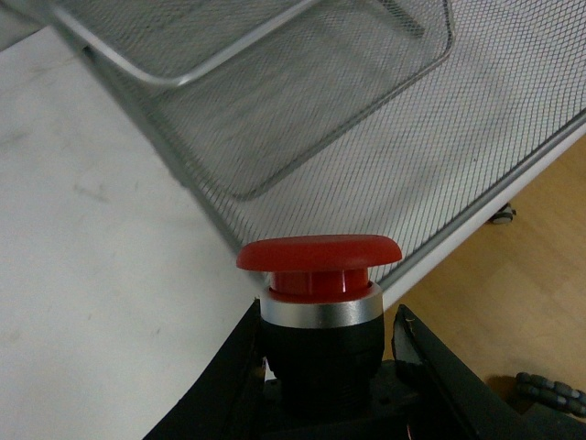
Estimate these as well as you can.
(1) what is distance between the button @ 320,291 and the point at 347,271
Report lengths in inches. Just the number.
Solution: 0.3
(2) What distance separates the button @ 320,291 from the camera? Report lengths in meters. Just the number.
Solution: 0.079
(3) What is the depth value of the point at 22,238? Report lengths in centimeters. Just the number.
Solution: 30.5
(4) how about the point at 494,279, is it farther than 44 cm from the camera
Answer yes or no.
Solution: yes
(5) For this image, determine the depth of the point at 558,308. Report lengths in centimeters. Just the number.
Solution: 94.2
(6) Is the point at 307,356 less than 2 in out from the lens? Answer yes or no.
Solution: no
